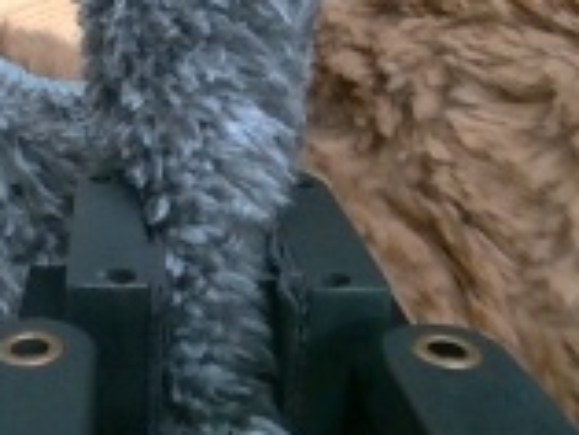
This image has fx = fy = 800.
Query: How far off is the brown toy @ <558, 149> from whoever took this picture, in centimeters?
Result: 16.0
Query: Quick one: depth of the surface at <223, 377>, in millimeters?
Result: 91
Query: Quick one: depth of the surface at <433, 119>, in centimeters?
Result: 16.4
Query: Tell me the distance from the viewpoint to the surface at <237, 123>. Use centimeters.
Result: 10.3
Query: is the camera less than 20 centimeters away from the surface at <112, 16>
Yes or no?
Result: Yes.
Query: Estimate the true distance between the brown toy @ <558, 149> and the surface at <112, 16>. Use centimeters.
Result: 9.1
